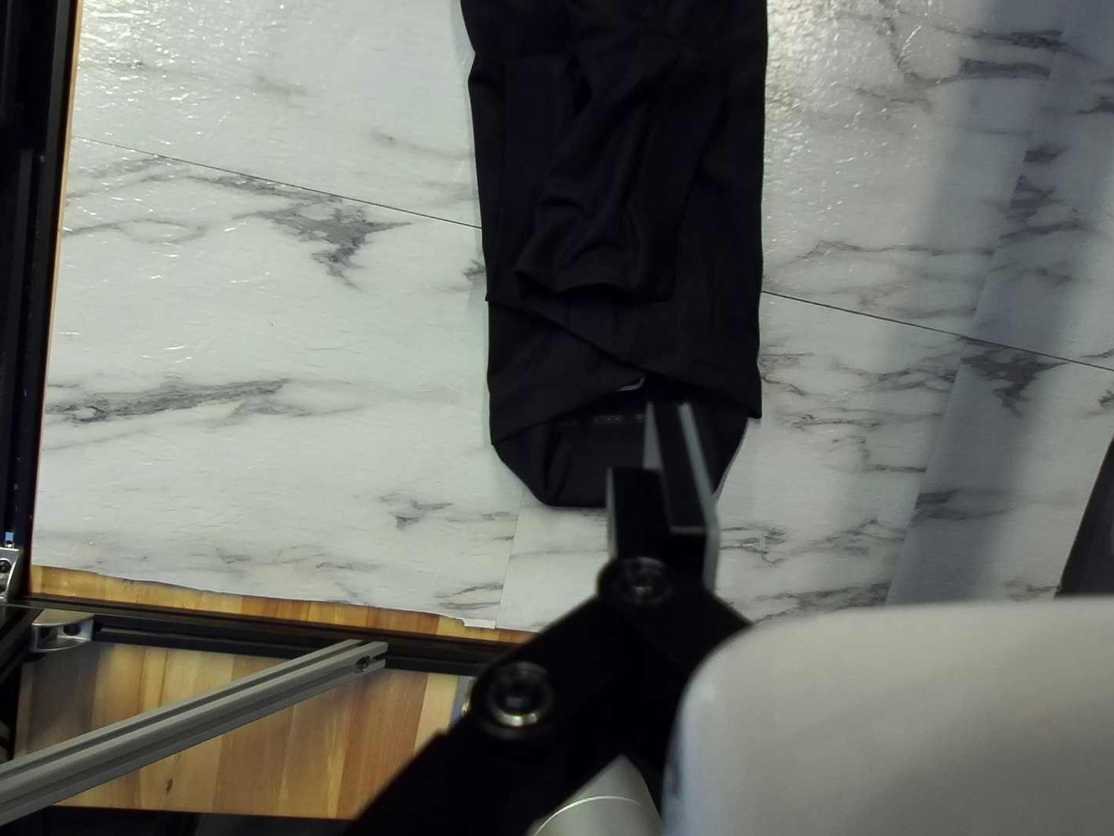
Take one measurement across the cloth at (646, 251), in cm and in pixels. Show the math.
Physical size ≈ 18.6 cm
Edges: (484, 251), (760, 251)
Apparent size = 760 − 484 = 276 px
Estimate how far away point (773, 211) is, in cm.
56.4
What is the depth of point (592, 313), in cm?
51.9
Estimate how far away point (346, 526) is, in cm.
56.0
